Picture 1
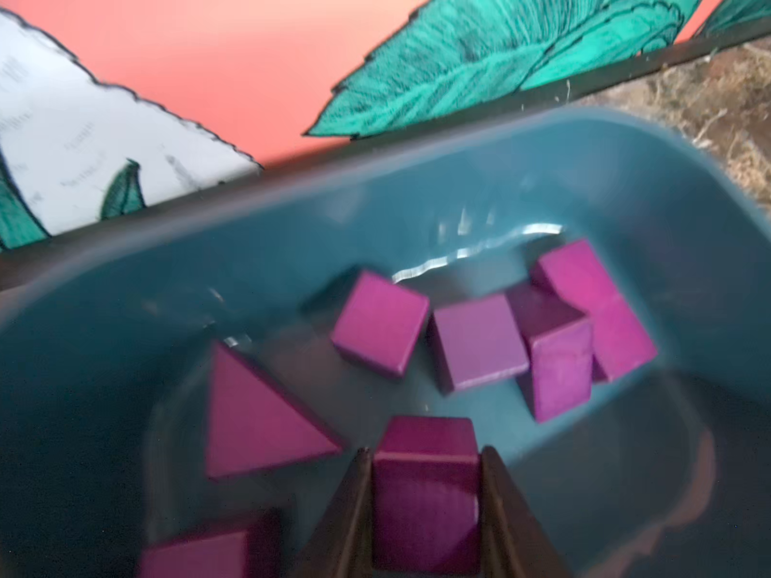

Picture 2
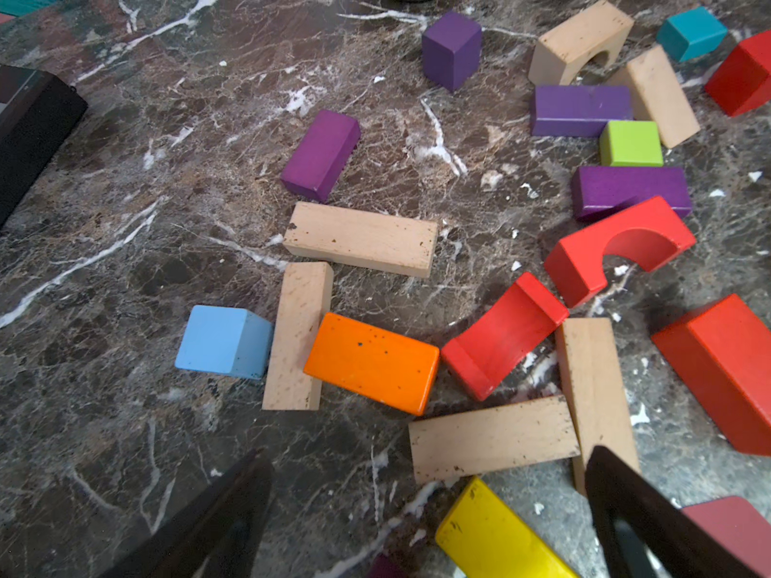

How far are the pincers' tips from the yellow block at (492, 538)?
Looks like 0.071 m.
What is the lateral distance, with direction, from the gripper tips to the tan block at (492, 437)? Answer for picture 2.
Close to 0.030 m right.
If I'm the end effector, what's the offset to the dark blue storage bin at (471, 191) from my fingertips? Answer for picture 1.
Go 0.019 m right, 0.058 m up and 0.075 m forward.
